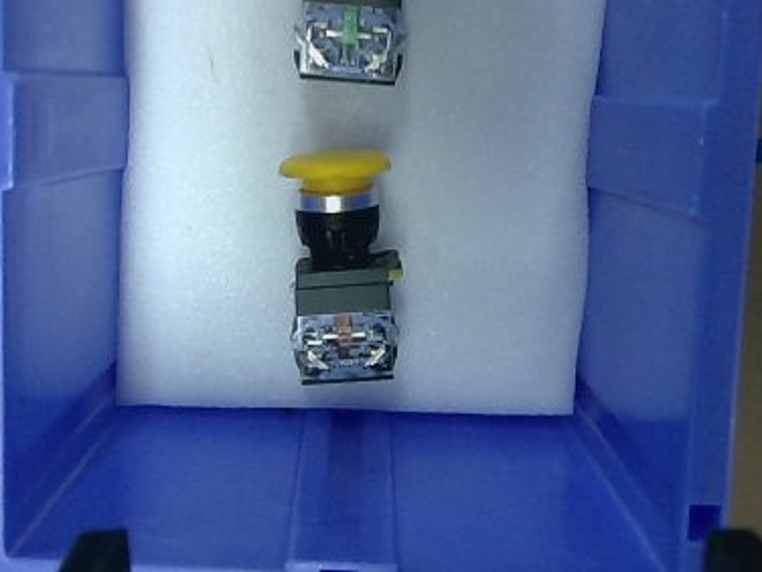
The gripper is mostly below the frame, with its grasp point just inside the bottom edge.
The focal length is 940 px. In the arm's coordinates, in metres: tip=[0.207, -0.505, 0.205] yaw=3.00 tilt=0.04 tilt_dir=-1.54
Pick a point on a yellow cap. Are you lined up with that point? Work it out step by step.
Yellow cap: pixel (335, 171)
Where the gripper would land: (395, 344)
Error right in the picture ≈ -0.020 m
Error up in the picture ≈ 0.060 m
Picture right, in the arm's axes = (cos(yaw), sin(yaw)) = (cos(3.00), sin(3.00)) = (-0.990, 0.141)
Picture up, in the arm's axes = (-sin(yaw), cos(yaw)) = (-0.141, -0.990)
Move = error right × picture right + error up × picture up = -0.020 × (-0.990, 0.141) + 0.060 × (-0.141, -0.990) = (0.011, -0.062) m
Goal = tip + move = (0.207, -0.505) + (0.011, -0.062) = (0.218, -0.567) m
Length of the move = √(0.011² + (-0.062)²) = 0.063 m
Lined up (within 0.02 m)? 0.063 ≥ 0.02, so no
